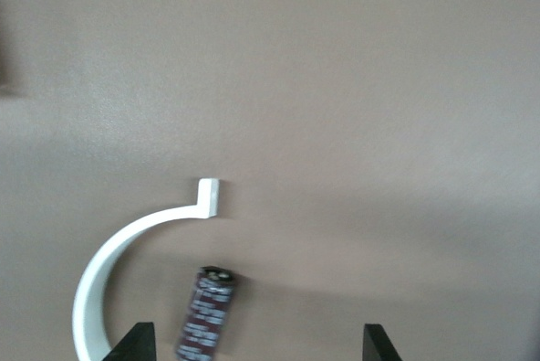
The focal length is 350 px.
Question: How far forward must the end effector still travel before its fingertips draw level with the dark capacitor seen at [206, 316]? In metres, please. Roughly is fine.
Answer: 0.06

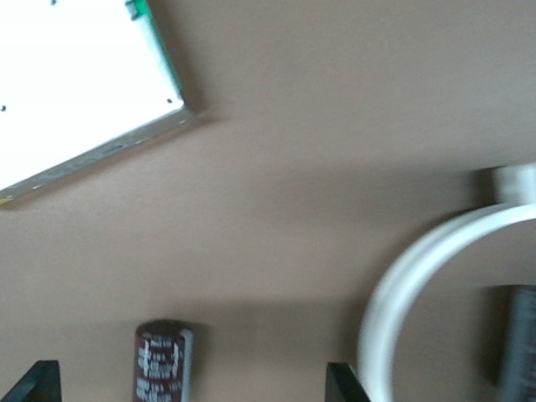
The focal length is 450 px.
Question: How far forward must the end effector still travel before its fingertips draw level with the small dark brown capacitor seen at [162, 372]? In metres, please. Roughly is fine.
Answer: 0.06

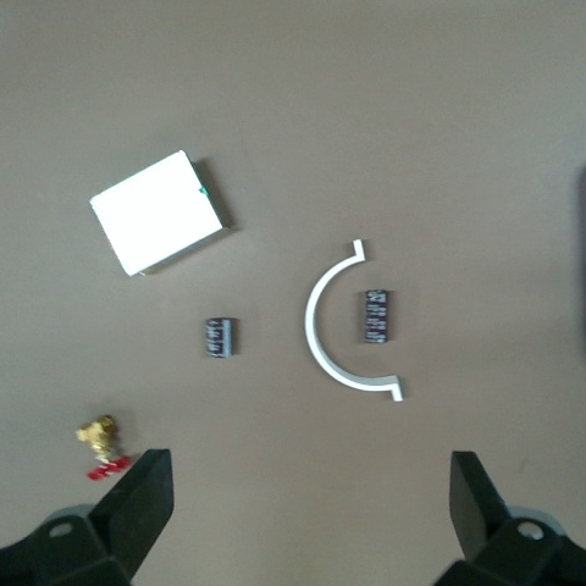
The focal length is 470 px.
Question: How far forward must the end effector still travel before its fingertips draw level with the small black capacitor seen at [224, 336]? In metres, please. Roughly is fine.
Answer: 0.41

